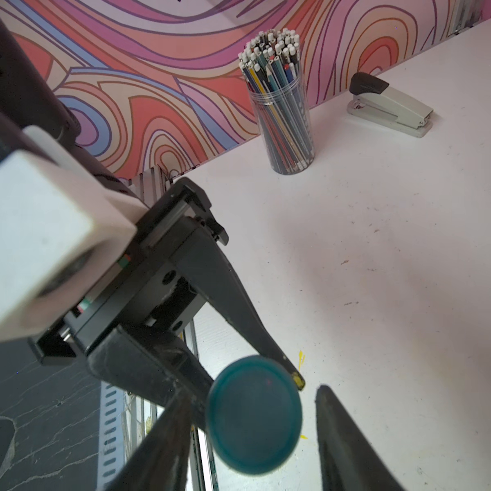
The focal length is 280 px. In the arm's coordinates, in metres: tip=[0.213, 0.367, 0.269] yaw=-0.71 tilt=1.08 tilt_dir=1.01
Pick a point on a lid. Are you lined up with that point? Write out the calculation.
Lid: pixel (254, 419)
Spot straight below the gripper: (257, 402)
Offset right in the image ≈ -0.001 m
Offset up in the image ≈ -0.005 m
Image right, in the arm's axes = (cos(yaw), sin(yaw)) = (cos(-0.71), sin(-0.71)) = (0.758, -0.652)
Image up, in the arm's axes = (-sin(yaw), cos(yaw)) = (0.652, 0.758)
Move = offset right * image right + offset up * image up = -0.001 * (0.758, -0.652) + (-0.005) * (0.652, 0.758) = (-0.004, -0.003) m
New position = tip + move = (0.213, 0.367) + (-0.004, -0.003) = (0.209, 0.364) m
Length of the move = sqrt((-0.004)^2 + (-0.003)^2) = 0.005 m
Lined up (within 0.02 m)? 0.005 < 0.02, so yes
